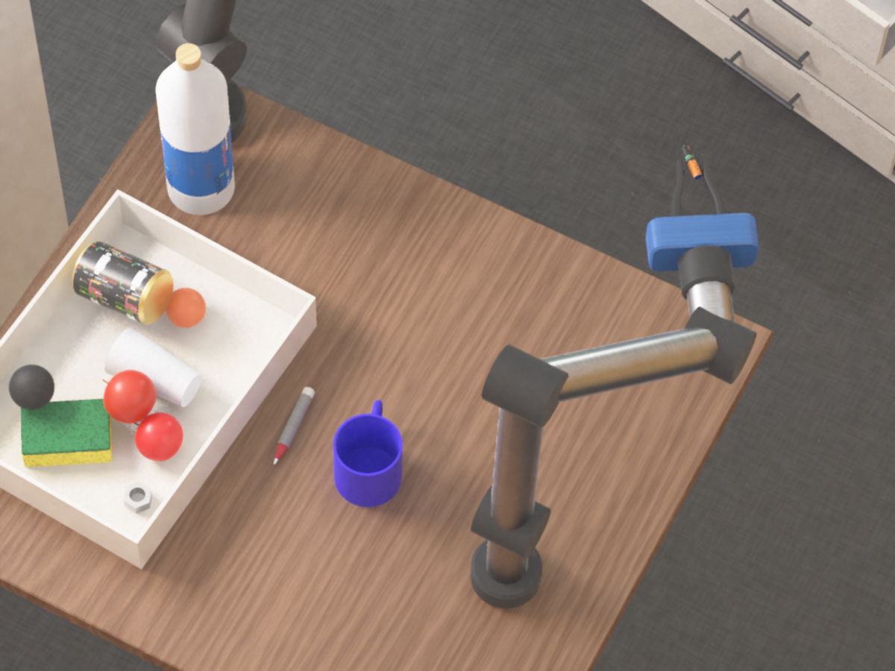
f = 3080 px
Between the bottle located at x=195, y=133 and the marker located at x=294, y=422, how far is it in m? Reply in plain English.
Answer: That's roughly 0.38 m.
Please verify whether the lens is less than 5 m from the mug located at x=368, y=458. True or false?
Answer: True.
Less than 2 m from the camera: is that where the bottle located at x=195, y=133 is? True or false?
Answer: False.
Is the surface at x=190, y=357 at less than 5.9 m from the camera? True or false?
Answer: True.
